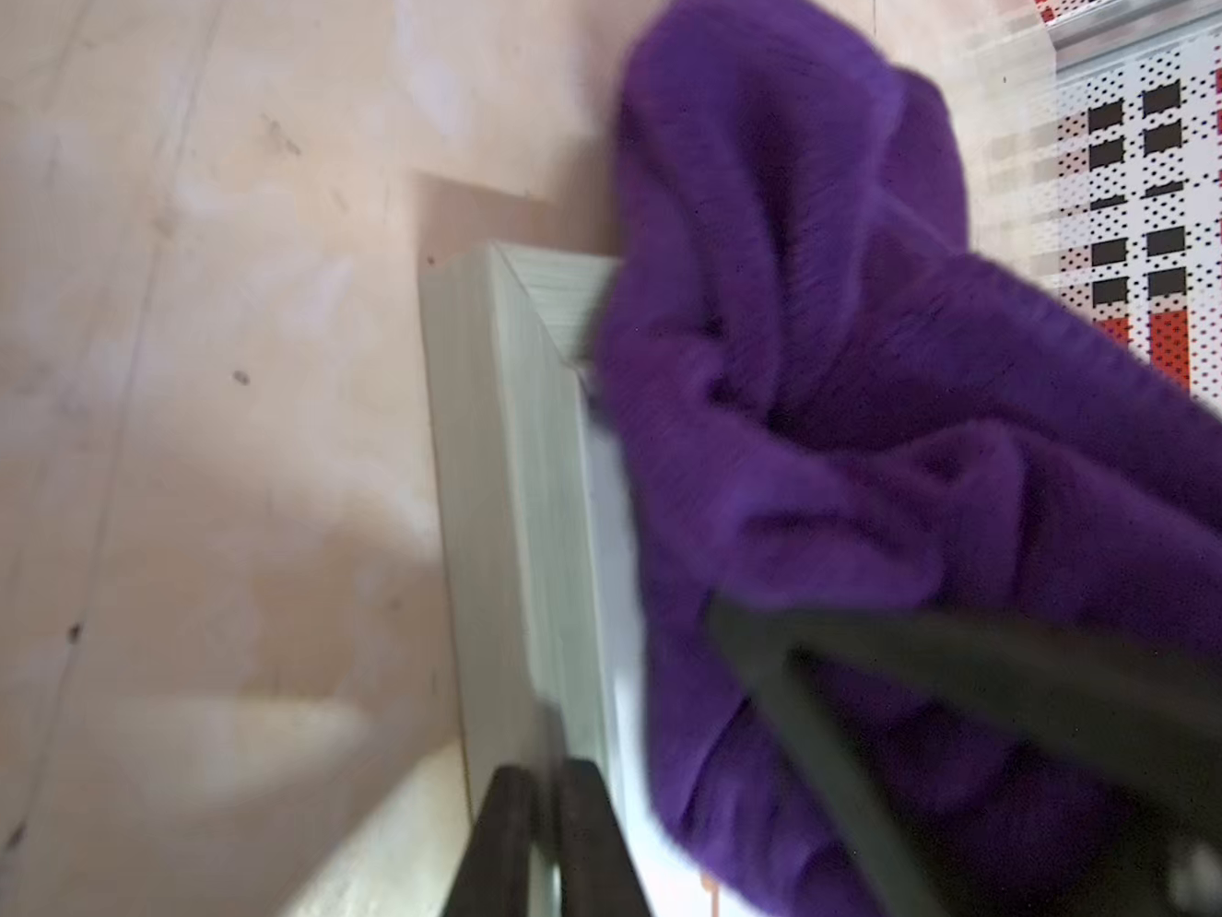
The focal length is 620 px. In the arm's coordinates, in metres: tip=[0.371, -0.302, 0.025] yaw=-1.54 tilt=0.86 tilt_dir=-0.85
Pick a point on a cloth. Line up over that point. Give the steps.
Cloth: at (888, 424)
Where the gripper would land: (475, 760)
Error right in the picture ≈ 0.050 m
Error up in the picture ≈ 0.054 m
Picture right, in the arm's axes = (cos(yaw), sin(yaw)) = (cos(-1.54), sin(-1.54)) = (0.031, -1.000)
Picture up, in the arm's axes = (-sin(yaw), cos(yaw)) = (1.000, 0.031)
Move = error right * picture right + error up * picture up = 0.050 * (0.031, -1.000) + 0.054 * (1.000, 0.031) = (0.056, -0.048) m
Target = tip + move = (0.371, -0.302) + (0.056, -0.048) = (0.427, -0.350) m
Length of the move = sqrt(0.056^2 + (-0.048)^2) = 0.074 m
Lined up already (within 0.02 m)? 0.074 >= 0.02, so no
